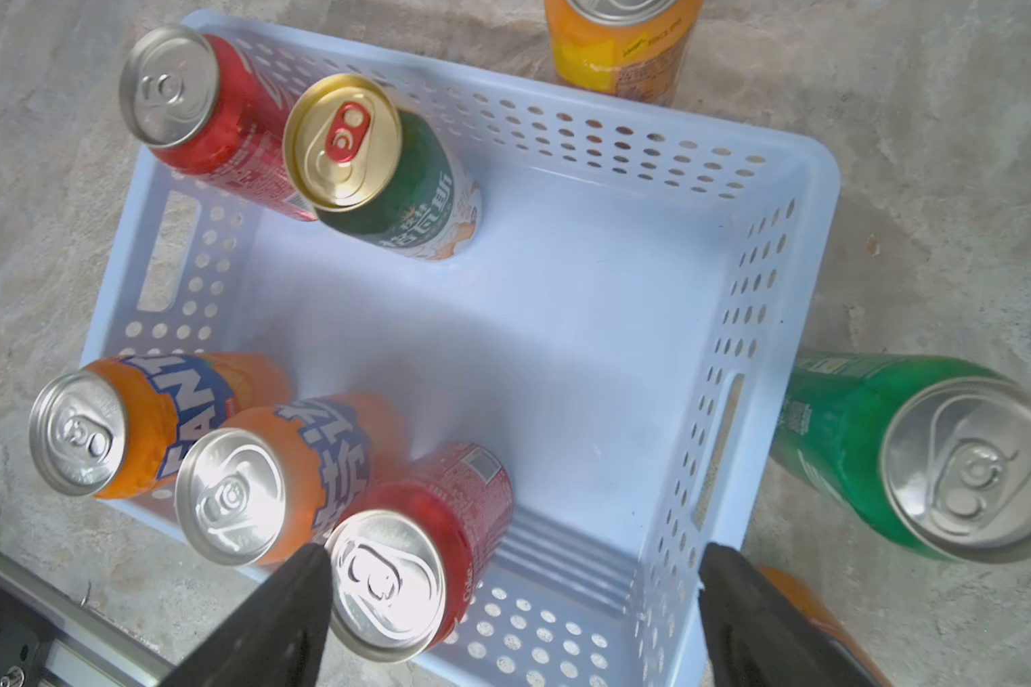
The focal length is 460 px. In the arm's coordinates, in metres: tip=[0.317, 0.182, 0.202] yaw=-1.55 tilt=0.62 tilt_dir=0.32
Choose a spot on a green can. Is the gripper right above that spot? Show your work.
Green can: pixel (939, 466)
Where the gripper would land: (579, 434)
Offset right in the image ≈ 0.124 m
Offset up in the image ≈ 0.009 m (as if seen from straight overhead; perspective puts the point's pixel below the landing spot)
Image right, in the arm's axes = (cos(yaw), sin(yaw)) = (cos(-1.55), sin(-1.55)) = (0.021, -1.000)
Image up, in the arm's axes = (-sin(yaw), cos(yaw)) = (1.000, 0.021)
Move = offset right · image right + offset up · image up = 0.124 · (0.021, -1.000) + 0.009 · (1.000, 0.021) = (0.012, -0.124) m
Goal = tip + move = (0.317, 0.182) + (0.012, -0.124) = (0.329, 0.058) m
Length of the move = √(0.012² + (-0.124)²) = 0.125 m
Lined up (within 0.02 m)? 0.125 ≥ 0.02, so no
